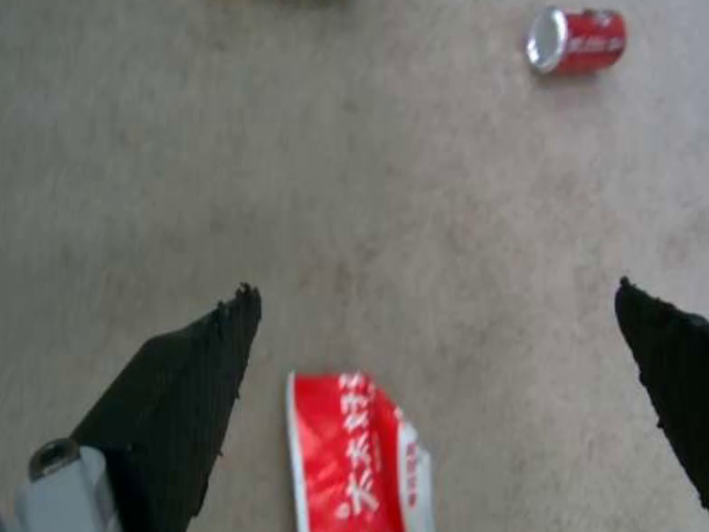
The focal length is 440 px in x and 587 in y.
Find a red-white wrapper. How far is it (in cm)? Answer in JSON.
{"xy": [358, 459], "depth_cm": 32.8}
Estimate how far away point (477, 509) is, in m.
0.395
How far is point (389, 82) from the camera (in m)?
0.426
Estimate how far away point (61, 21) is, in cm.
30.1
